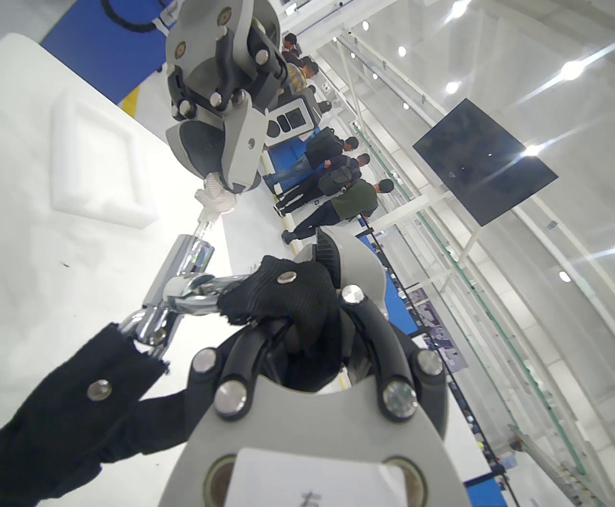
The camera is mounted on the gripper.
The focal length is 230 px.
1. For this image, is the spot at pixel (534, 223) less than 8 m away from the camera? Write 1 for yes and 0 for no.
1
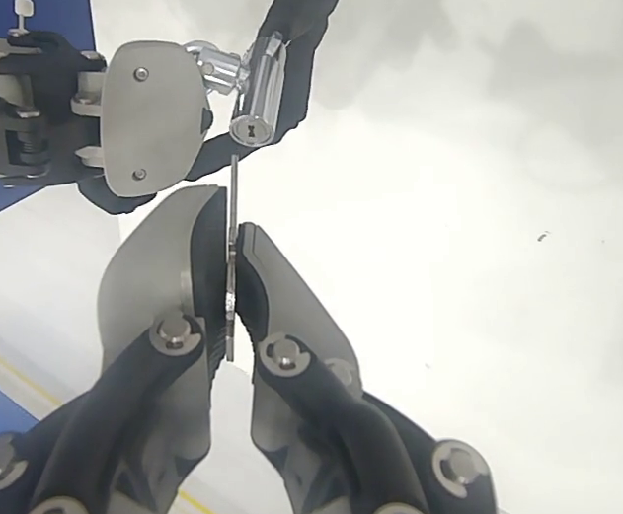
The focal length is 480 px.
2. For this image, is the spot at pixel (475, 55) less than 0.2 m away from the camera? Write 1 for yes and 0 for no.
0
